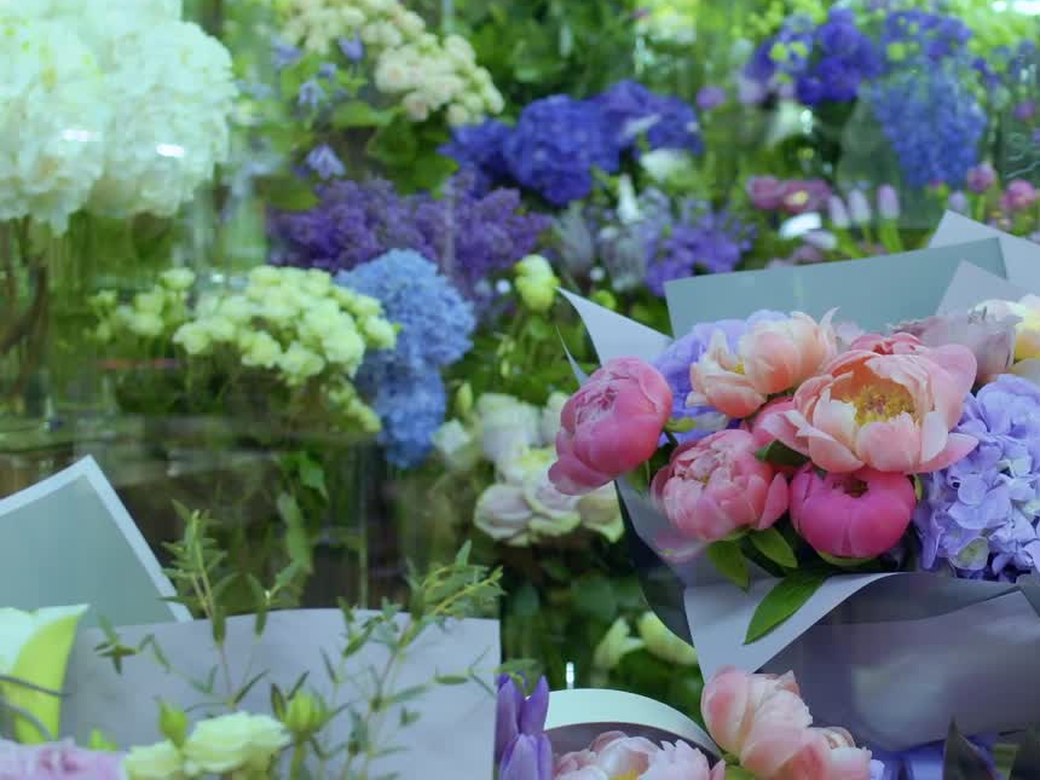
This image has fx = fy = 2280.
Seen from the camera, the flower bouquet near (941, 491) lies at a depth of 116 cm.
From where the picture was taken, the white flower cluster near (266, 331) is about 210 cm away.
